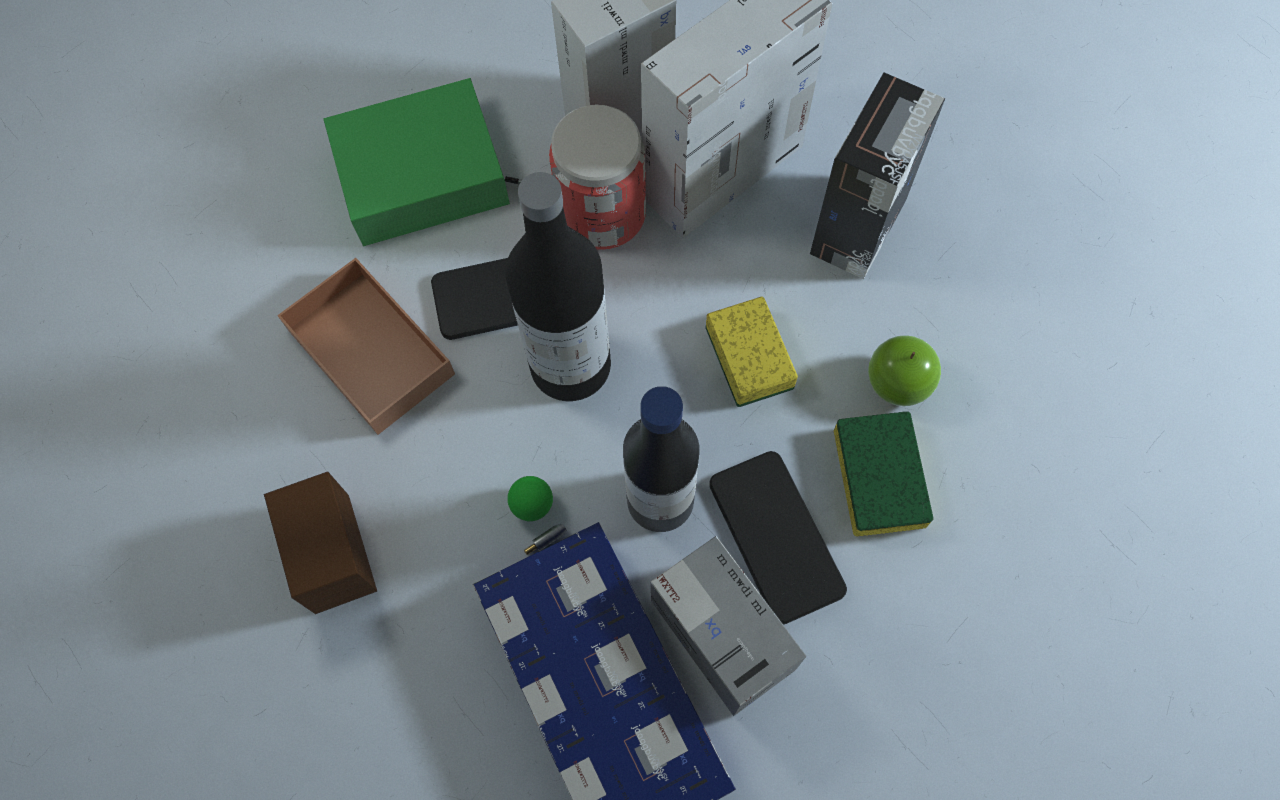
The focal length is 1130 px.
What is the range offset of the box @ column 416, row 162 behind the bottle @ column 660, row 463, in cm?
23.5 cm
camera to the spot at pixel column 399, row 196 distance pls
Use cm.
107.3 cm
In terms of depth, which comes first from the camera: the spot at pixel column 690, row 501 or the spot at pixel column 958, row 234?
the spot at pixel column 690, row 501
